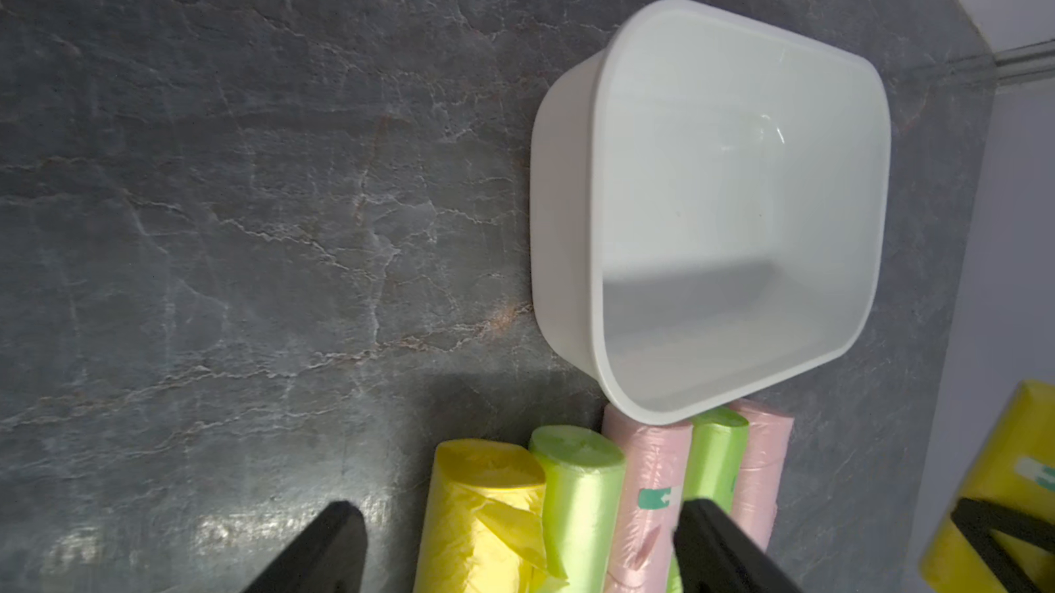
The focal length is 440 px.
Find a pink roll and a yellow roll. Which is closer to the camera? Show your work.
Pink roll: at (654, 447), depth ≈ 23.3 cm
Yellow roll: at (483, 553), depth ≈ 17.9 cm
Compare the depths: 17.9 < 23.3
Closer: yellow roll
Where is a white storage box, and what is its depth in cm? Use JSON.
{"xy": [711, 145], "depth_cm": 28.7}
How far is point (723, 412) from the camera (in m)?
0.282
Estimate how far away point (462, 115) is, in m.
0.200
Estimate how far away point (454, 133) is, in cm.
19.9
